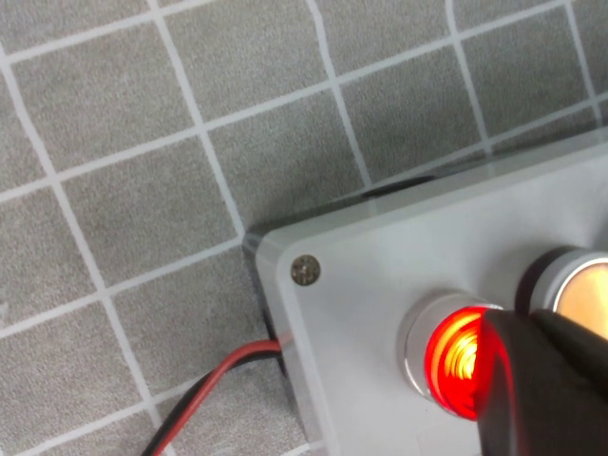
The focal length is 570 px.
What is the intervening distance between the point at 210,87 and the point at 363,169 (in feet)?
0.190

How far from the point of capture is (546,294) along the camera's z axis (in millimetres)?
133

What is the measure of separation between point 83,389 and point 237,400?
0.163 feet

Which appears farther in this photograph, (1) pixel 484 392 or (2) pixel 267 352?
(2) pixel 267 352

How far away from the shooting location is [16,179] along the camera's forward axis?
0.580ft

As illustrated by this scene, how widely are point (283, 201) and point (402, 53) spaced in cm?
6.5

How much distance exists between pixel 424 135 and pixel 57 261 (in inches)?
5.06

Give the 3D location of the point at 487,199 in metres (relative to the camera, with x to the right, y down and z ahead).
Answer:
(0.044, -0.009, 0.135)

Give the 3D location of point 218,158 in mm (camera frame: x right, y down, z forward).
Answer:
(-26, -25, 188)

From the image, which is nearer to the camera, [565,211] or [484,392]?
[484,392]

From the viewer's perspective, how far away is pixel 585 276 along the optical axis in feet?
0.433

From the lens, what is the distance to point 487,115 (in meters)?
0.206

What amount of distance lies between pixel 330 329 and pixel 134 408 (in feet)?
0.299

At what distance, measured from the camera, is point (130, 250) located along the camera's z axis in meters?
0.185

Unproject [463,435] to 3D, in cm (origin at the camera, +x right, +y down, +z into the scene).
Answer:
(4.0, 4.8, 14.0)

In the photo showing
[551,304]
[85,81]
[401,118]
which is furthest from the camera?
[401,118]

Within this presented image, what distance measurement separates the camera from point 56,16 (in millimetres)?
176

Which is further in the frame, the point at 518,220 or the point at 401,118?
the point at 401,118

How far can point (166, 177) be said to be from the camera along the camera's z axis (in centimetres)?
18.6

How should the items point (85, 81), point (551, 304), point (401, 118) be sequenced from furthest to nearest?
point (401, 118) > point (85, 81) > point (551, 304)

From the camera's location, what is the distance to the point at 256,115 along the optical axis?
190mm

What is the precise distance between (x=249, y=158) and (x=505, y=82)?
0.315 feet

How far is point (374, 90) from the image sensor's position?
0.647 feet
